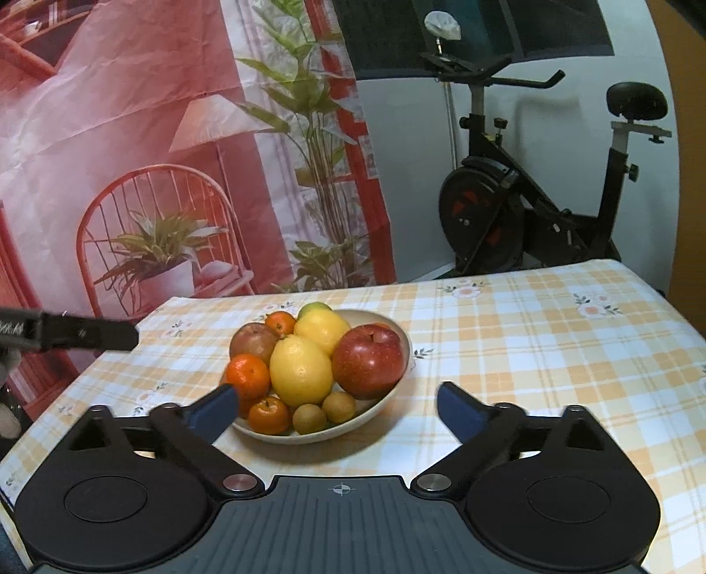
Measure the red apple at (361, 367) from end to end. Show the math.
True size ≈ 6.4 cm
Opposite edges: (342, 388), (396, 333)
Size in the image = √((396 − 342)² + (388 − 333)²) = 77 px
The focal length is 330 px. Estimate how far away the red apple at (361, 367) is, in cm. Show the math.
Distance from the camera = focal length × true size / size in the image = 330 × 6.4 / 77 = 27.4 cm
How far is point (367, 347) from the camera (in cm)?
25.6
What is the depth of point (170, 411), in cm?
8.5
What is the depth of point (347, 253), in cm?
101.2
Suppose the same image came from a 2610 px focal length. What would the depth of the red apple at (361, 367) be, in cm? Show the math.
Distance from the camera = focal length × true size / size in the image = 2610 × 6.4 / 77 = 216.9 cm
